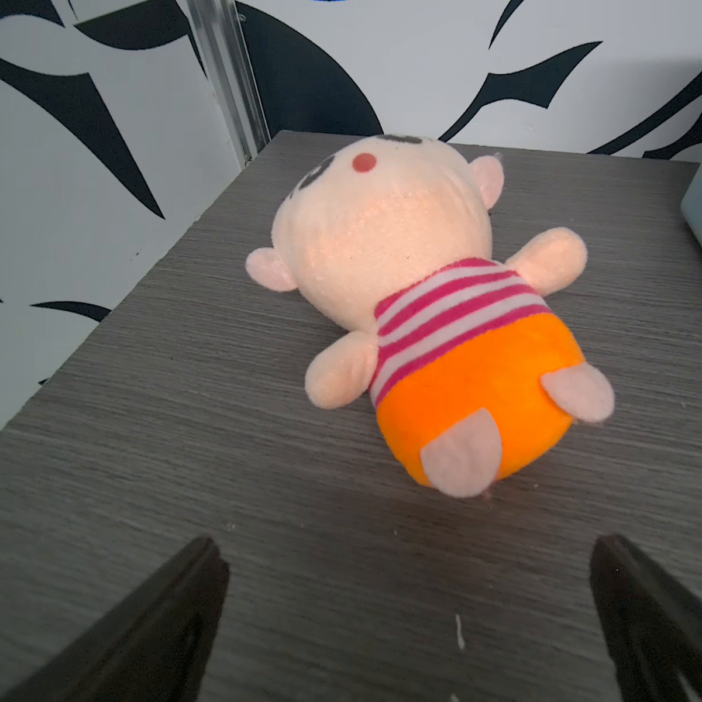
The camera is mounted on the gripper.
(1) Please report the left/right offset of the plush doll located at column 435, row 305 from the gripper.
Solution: Right: 0.016 meters
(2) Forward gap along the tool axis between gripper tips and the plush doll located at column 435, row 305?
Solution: 0.087 meters
